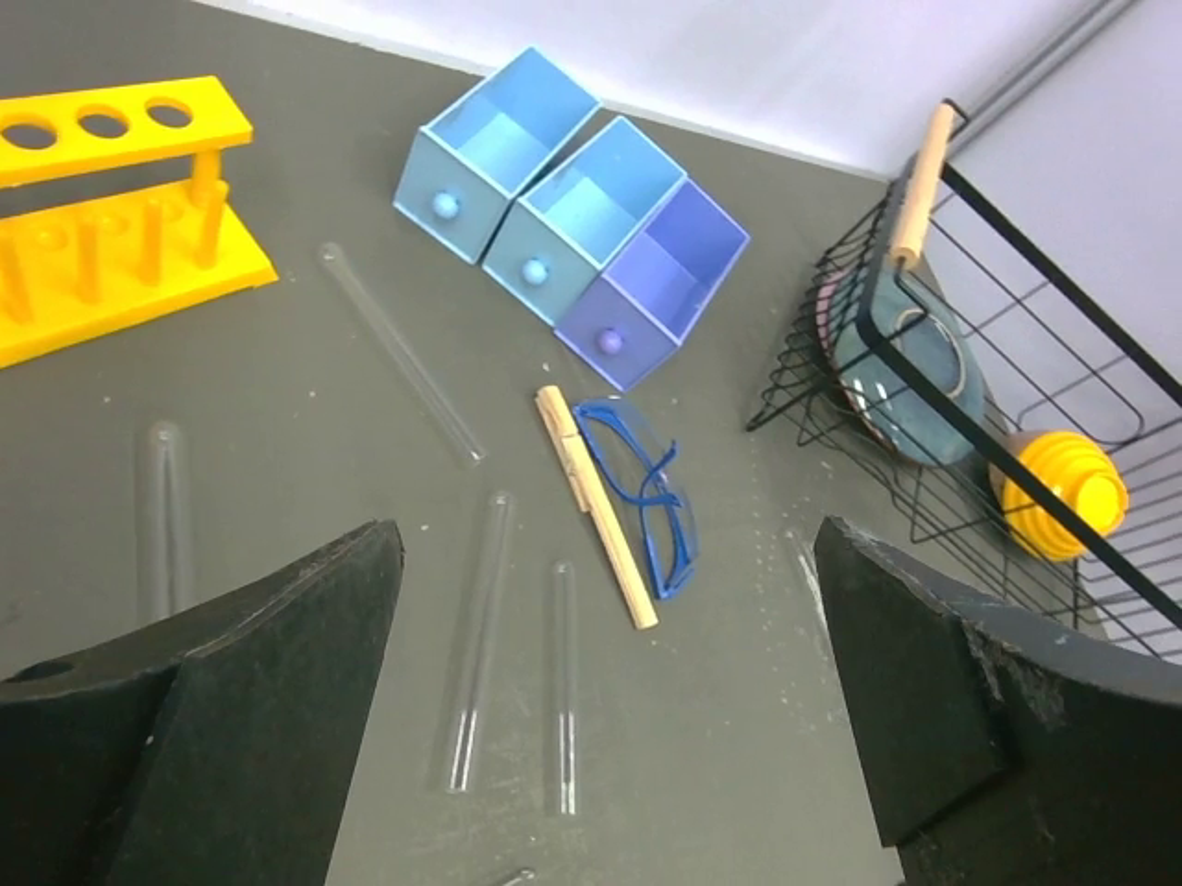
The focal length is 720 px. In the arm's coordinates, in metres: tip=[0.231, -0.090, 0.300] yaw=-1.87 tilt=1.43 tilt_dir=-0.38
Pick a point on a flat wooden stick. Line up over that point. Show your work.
Flat wooden stick: at (595, 504)
Going straight down, the gripper lands at: (344, 735)
Offset right in the picture ≈ 0.134 m
Offset up in the picture ≈ 0.155 m
Picture right, in the arm's axes = (cos(yaw), sin(yaw)) = (cos(-1.87), sin(-1.87)) = (-0.295, -0.956)
Picture up, in the arm's axes = (-sin(yaw), cos(yaw)) = (0.956, -0.295)
Move = offset right × picture right + offset up × picture up = 0.134 × (-0.295, -0.956) + 0.155 × (0.956, -0.295) = (0.109, -0.174) m
New position = tip + move = (0.231, -0.090) + (0.109, -0.174) = (0.340, -0.264) m
Distance to move = √(0.109² + (-0.174)²) = 0.205 m
Lined up to begin with (within 0.02 m)? 0.205 ≥ 0.02, so no
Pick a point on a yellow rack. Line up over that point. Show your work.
Yellow rack: at (111, 213)
Going straight down, the gripper lands at: (344, 735)
Offset right in the picture ≈ -0.176 m
Offset up in the picture ≈ 0.243 m
Picture right, in the arm's axes = (cos(yaw), sin(yaw)) = (cos(-1.87), sin(-1.87)) = (-0.295, -0.956)
Picture up, in the arm's axes = (-sin(yaw), cos(yaw)) = (0.956, -0.295)
Move = offset right × picture right + offset up × picture up = -0.176 × (-0.295, -0.956) + 0.243 × (0.956, -0.295) = (0.284, 0.097) m
New position = tip + move = (0.231, -0.090) + (0.284, 0.097) = (0.515, 0.007) m
Distance to move = √(0.284² + 0.097²) = 0.300 m
Lined up to begin with (within 0.02 m)? 0.300 ≥ 0.02, so no
